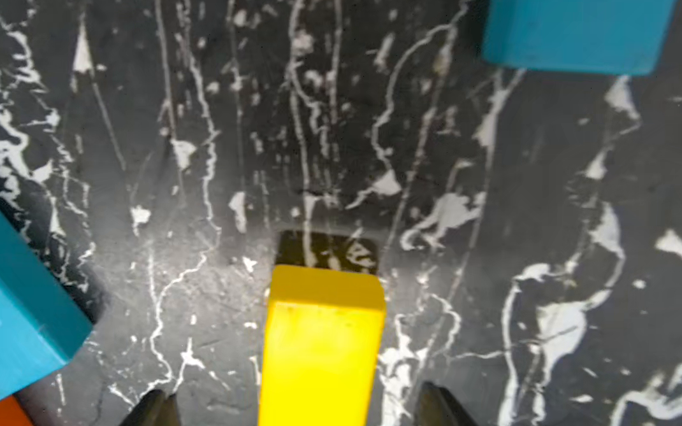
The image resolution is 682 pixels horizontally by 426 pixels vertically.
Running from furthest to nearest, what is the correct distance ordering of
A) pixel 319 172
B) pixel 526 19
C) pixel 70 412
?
pixel 70 412, pixel 319 172, pixel 526 19

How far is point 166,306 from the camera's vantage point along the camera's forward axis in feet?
0.413

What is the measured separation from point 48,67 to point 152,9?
3.0 centimetres

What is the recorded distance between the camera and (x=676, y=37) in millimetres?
101

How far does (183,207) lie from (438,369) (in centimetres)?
8.8

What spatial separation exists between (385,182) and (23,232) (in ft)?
0.334

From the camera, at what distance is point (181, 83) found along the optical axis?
0.099 metres

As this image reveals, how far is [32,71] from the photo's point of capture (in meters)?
0.096

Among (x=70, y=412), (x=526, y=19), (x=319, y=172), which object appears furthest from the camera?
(x=70, y=412)

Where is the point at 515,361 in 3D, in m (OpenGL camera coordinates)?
(0.050, -0.040, -0.137)

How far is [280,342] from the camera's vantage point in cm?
11.3

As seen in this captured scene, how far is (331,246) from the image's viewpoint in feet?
0.392

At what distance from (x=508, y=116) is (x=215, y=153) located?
2.88 inches

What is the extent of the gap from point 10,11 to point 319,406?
122mm

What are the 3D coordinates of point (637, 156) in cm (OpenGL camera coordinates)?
(7.2, 1.4, -11.2)

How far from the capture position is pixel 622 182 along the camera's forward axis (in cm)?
11.5

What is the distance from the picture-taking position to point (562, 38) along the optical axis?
8.6 cm

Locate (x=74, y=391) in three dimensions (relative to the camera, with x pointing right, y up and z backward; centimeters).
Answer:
(-8.7, -5.4, -13.8)

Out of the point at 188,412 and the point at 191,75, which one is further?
the point at 188,412

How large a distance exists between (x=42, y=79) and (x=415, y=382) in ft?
0.431

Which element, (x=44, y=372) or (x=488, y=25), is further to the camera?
(x=44, y=372)

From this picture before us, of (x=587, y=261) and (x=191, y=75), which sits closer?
(x=191, y=75)

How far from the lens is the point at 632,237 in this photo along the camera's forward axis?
4.78 inches
